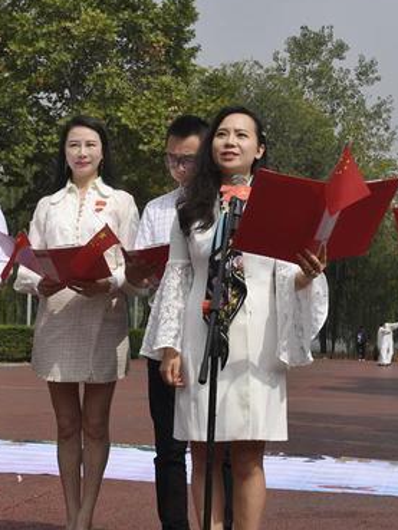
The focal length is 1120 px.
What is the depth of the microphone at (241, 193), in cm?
457.6
